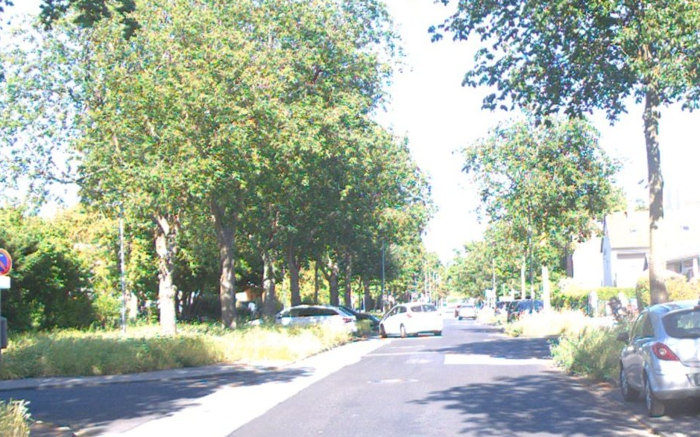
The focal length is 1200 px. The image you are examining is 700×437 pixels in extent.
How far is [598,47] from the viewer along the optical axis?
23840 millimetres

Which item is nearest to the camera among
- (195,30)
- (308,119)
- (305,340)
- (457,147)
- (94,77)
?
(94,77)

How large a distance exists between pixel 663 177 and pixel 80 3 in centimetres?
1150

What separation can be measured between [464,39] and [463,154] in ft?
94.3

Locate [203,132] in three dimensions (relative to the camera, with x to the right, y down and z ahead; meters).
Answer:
(-3.86, -2.17, 33.04)

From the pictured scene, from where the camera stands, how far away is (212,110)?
30.9 m

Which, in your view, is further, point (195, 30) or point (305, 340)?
point (305, 340)

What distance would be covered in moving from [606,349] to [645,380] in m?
7.57

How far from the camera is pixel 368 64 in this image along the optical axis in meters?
41.8

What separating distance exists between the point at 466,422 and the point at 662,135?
32.7 feet

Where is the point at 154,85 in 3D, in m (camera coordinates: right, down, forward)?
(-4.47, -2.92, 29.01)

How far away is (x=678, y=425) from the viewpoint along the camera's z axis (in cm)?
1452

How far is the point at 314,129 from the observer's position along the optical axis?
1568 inches

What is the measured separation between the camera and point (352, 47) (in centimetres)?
4238

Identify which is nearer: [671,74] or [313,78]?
[671,74]

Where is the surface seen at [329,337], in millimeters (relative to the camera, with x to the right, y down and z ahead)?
(-749, 4110, 43686)

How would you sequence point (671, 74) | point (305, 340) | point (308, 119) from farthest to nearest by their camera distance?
point (308, 119)
point (305, 340)
point (671, 74)

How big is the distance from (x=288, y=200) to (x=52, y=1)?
101 ft

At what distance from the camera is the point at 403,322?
53707mm

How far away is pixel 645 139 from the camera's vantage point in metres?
22.8

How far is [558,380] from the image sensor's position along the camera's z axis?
22.7 metres

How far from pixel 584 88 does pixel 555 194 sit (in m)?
25.1

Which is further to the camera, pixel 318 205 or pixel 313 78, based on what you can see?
pixel 318 205
